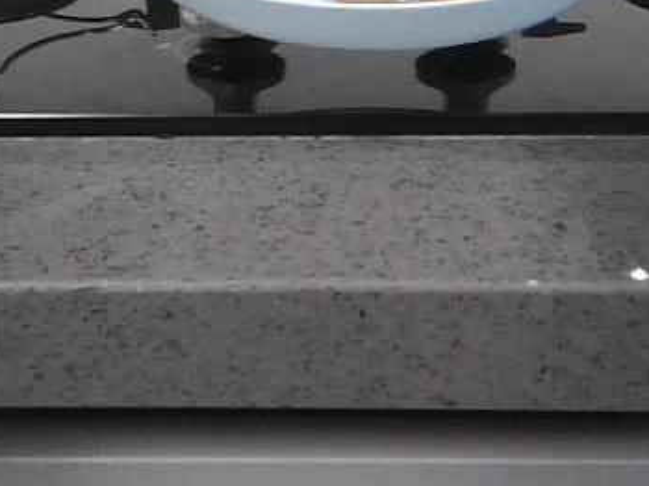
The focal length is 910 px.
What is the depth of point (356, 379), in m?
0.243
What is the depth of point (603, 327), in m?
0.235
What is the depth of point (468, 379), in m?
0.242
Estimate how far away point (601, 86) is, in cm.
84.4
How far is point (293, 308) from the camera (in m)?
0.234
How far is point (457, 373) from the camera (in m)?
0.242
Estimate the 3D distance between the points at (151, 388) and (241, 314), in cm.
3.5
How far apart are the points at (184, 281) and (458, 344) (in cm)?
7.3
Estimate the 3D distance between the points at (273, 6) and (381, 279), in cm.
8.4
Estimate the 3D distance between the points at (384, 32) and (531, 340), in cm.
9.3
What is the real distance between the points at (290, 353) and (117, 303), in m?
0.047
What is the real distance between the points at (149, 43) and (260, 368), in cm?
63.3
